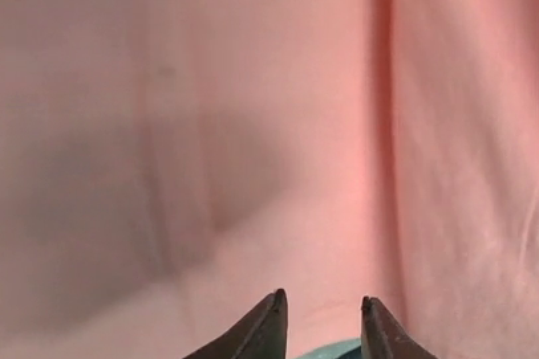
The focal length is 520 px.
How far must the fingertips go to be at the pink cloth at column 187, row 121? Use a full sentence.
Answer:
The gap between the jaw tips and the pink cloth at column 187, row 121 is about 0.067m.
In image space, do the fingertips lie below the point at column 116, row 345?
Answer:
No.
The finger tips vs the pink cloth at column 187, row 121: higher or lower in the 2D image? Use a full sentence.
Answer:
In the 2D image, the finger tips appear lower than the pink cloth at column 187, row 121.
